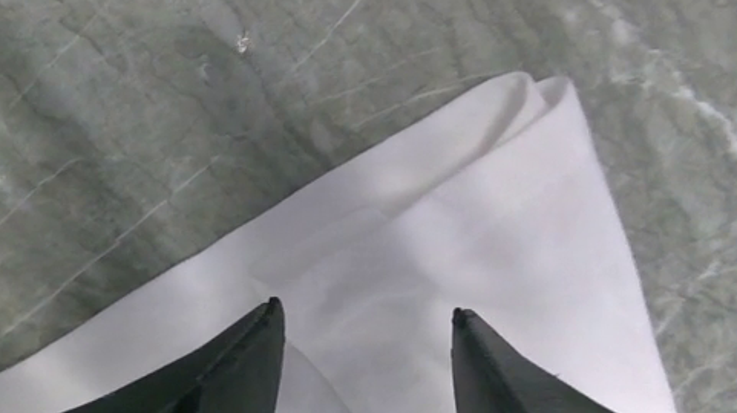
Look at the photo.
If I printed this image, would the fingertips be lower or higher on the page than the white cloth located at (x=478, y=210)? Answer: The fingertips are lower in the image.
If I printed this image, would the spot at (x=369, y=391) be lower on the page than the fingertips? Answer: Yes.
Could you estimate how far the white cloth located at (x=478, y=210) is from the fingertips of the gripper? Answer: The fingertips are 6.4 cm from the white cloth located at (x=478, y=210).
